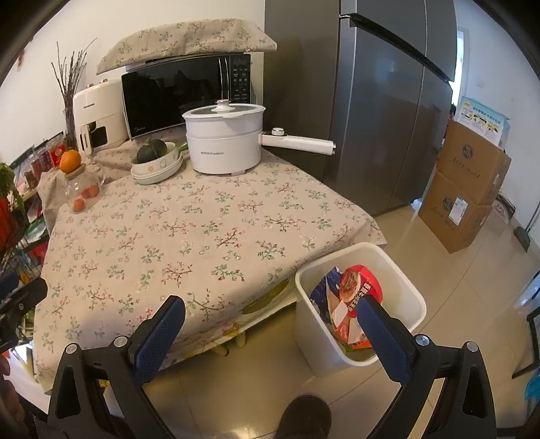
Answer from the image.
Input: Depth of the point at <403, 302> from the viewer? [millimeters] Digits only.
Output: 371
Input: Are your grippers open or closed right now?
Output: They look open.
Input: Which sits closer to the camera, the point at <102, 311> or the spot located at <359, 287>, in this frame?
Output: point at <102, 311>
Input: Determine whether the white trash bin located at <403, 277> is positioned at a distance of less than 600 millimetres from the camera. (yes/no)
Output: Yes.
Input: I'd like the distance from the camera to the point at <230, 208>. [millimeters] Digits only.
Output: 436
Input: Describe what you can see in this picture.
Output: A table with a patterned cloth holds a white pot with a long handle, a microwave and some bowls, with a white bin of wrappers beside it, a dark fridge and cardboard boxes behind, and black gripper fingers in the foreground.
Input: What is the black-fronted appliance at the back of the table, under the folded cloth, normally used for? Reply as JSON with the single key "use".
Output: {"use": "heating food"}
